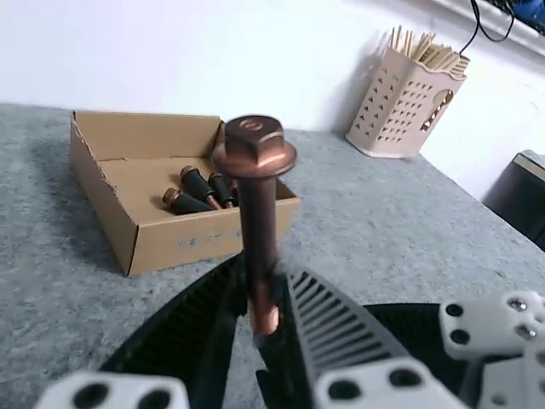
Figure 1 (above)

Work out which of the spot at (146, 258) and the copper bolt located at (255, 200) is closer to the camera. the copper bolt located at (255, 200)
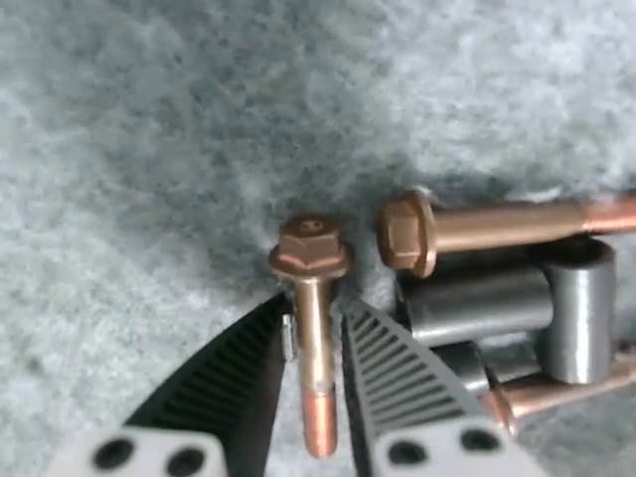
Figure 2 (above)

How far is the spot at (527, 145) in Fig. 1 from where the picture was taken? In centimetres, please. 101.9 centimeters
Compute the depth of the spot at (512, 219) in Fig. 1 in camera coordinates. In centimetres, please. 108.7 centimeters
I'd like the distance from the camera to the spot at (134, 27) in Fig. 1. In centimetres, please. 42.1 centimeters
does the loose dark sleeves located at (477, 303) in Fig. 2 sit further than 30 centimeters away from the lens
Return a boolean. false
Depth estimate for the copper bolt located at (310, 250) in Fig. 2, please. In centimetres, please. 9.7 centimeters
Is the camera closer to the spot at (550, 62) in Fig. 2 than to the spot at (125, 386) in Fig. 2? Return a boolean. true
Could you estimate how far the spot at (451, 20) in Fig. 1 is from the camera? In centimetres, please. 65.0 centimeters
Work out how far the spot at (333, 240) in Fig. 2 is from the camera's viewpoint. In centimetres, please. 9.6 centimeters
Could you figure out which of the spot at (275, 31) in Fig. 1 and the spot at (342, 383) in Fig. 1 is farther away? the spot at (275, 31) in Fig. 1
